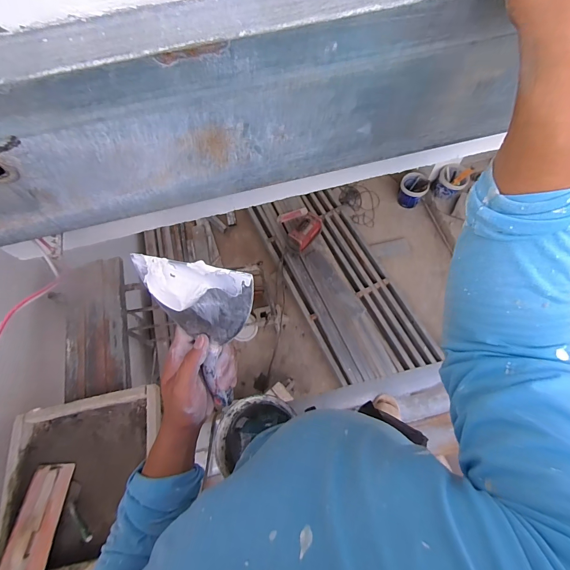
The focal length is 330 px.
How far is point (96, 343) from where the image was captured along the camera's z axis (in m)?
1.688

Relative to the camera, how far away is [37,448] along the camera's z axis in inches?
55.72

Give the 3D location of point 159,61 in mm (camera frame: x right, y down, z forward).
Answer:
(-80, -143, 209)

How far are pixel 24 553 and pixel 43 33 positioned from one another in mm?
1715

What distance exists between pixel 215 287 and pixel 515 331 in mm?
266

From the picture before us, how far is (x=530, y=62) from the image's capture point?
19.0 cm

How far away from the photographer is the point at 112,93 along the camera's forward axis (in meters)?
0.221

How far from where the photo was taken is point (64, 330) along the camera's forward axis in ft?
5.596

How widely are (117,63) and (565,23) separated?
257 mm

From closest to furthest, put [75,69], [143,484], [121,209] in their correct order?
[75,69] → [121,209] → [143,484]

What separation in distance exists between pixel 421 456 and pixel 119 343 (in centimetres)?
172.8

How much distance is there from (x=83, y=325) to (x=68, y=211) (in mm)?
1703

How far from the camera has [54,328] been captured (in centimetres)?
168.0

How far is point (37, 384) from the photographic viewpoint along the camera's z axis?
157.3 cm

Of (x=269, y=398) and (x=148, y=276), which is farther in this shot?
(x=269, y=398)

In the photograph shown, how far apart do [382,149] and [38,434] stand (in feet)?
5.874

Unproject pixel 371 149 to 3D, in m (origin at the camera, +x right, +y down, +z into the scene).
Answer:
(0.087, -0.136, 0.327)

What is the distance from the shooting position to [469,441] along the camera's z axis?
26.7 cm

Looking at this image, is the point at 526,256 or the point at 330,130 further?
the point at 330,130

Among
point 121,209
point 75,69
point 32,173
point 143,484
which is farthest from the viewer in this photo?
point 143,484

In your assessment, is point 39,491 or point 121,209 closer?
point 121,209

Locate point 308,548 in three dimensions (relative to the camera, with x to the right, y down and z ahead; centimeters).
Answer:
(1.6, 17.4, 21.7)

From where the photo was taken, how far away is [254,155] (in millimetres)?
299
